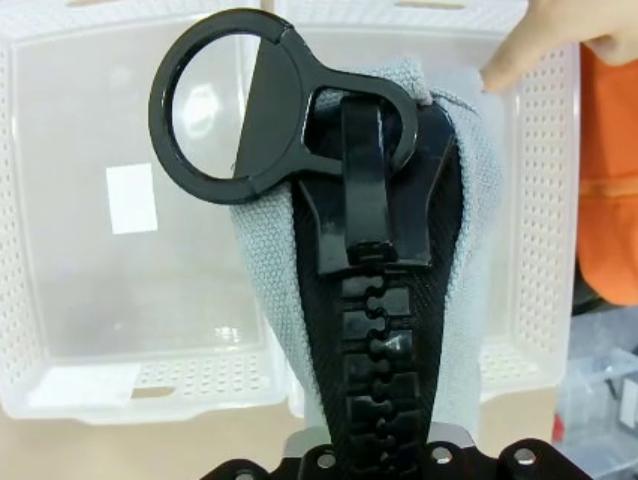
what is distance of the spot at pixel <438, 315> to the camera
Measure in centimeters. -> 10.2 cm
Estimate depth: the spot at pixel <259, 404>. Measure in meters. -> 0.360 m
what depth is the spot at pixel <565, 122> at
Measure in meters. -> 0.364 m
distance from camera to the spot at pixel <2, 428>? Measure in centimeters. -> 41.6 cm
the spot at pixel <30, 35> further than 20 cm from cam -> Yes
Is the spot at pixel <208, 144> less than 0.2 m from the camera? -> No
